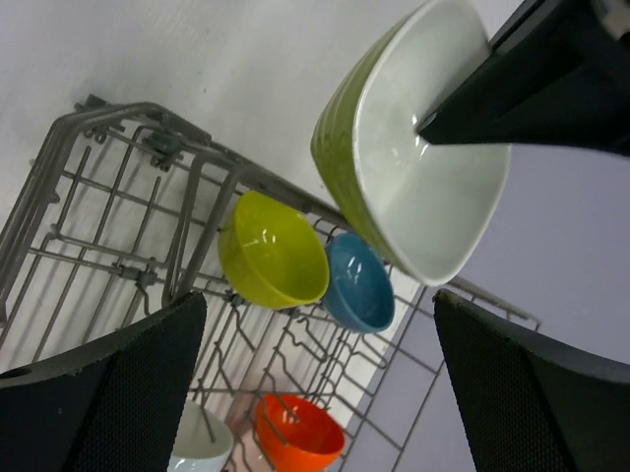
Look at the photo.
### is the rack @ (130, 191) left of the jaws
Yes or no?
yes

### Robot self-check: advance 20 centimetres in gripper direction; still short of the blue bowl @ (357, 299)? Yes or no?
no

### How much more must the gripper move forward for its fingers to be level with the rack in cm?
about 16.1 centimetres

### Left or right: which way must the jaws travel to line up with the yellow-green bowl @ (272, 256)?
left

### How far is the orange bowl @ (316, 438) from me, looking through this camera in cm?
about 46.6 centimetres

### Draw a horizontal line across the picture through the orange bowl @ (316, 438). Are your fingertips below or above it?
above

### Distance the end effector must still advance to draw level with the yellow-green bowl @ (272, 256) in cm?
about 14.6 centimetres

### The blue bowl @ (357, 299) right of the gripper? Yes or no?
yes

